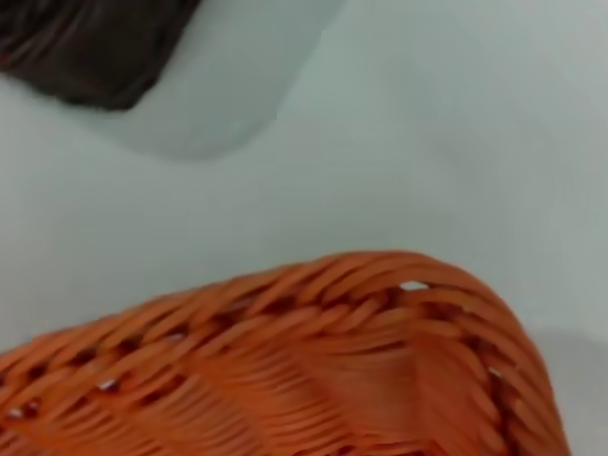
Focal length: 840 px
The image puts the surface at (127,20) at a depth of 28.9cm.
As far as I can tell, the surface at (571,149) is 30.6cm from the camera.
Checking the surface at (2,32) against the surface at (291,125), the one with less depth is the surface at (2,32).
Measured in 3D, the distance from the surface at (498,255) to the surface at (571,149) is 4.8cm.
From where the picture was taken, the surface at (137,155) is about 33.3cm away.
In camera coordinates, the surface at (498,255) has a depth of 29.9cm.
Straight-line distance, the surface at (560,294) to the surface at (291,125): 11.8cm.
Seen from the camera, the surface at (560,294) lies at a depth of 29.2cm.
